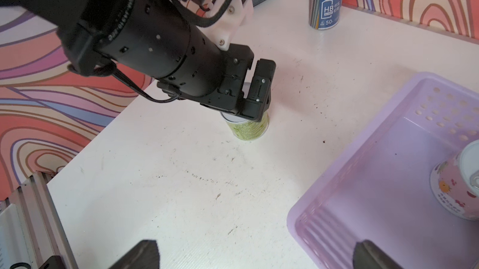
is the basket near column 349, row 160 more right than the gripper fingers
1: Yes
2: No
1: Yes

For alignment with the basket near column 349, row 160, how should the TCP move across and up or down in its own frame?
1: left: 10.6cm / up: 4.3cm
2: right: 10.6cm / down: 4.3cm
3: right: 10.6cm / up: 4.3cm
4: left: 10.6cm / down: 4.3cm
2: right: 10.6cm / down: 4.3cm

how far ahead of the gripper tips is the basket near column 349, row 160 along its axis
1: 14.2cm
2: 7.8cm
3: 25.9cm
1: 14.2cm

